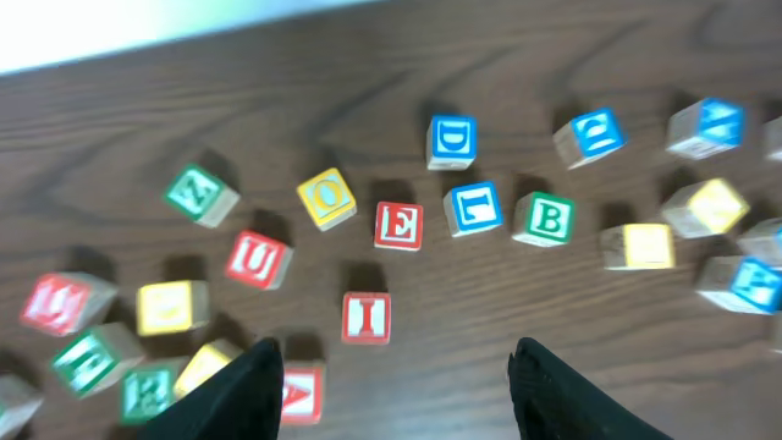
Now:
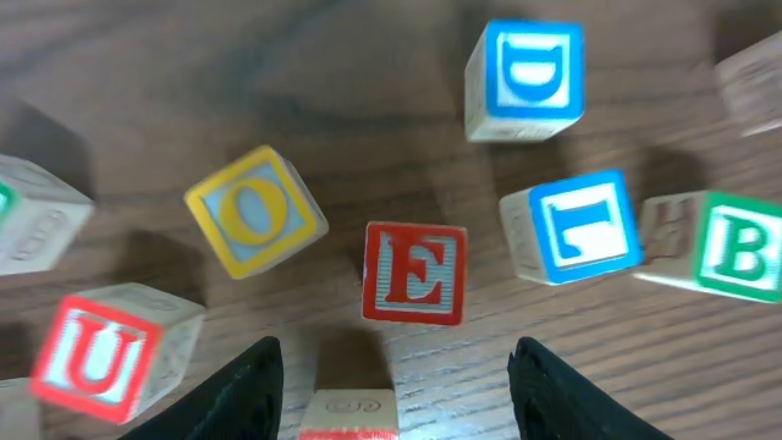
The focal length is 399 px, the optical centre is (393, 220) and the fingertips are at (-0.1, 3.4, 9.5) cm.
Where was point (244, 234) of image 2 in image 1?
[323, 204]
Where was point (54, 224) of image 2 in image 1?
[226, 203]
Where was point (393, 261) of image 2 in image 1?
[389, 219]
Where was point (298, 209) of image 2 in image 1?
[347, 195]
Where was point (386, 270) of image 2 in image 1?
[386, 223]
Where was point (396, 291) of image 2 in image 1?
[390, 231]
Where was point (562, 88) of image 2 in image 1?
[466, 145]
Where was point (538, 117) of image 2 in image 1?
[456, 158]
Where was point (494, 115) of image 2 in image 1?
[436, 156]
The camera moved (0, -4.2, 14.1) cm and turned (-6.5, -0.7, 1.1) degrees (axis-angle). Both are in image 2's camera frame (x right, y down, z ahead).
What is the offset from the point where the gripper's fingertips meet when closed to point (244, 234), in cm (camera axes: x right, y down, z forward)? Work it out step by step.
Same point in image 1: (323, 204)
Lens distortion: small
With the camera's turn undone = (323, 204) rotated by (6.5, 0.7, -1.1) degrees = (327, 160)
Parallax in x = 327 - 244 = 83 px
Pixels from centre = 327 - 393 = -66 px
Depth = (focal length * move right - pixels from centre * move ahead) / parallax = (399 * 0 - (-66) * 14.1) / 83 = (0 - (-930.6)) / 83 = 930.6 / 83 = 11.2 cm
Right of the camera = (x - centre x) * depth / focal length = (244 - 393) * 11.2 / 399 = -4.2 cm
Down from the camera = (y - centre y) * depth / focal length = (234 - 220) * 11.2 / 399 = 0.4 cm
From the fingertips = (right, down, depth) - fingertips = (-4.2, 0.4, 11.2) - (-0.1, 3.4, 9.5) = (-4.1, -3.0, 1.7) cm
Between the fingers? no
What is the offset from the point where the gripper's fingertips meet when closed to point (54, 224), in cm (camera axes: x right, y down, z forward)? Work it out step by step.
Same point in image 1: (226, 203)
Lens distortion: small
With the camera's turn undone = (226, 203) rotated by (6.5, 0.7, -1.1) degrees = (229, 161)
Parallax in x = 229 - 54 = 175 px
Pixels from centre = 229 - 393 = -164 px
Depth = (focal length * move right - pixels from centre * move ahead) / parallax = (399 * 0 - (-164) * 14.1) / 175 = (0 - (-2312.4)) / 175 = 2312.4 / 175 = 13.2 cm
Right of the camera: about -11.4 cm
Down from the camera: about 0.1 cm
From the fingertips = (right, down, depth) - fingertips = (-11.4, 0.1, 13.2) - (-0.1, 3.4, 9.5) = (-11.3, -3.3, 3.7) cm
Between the fingers? no
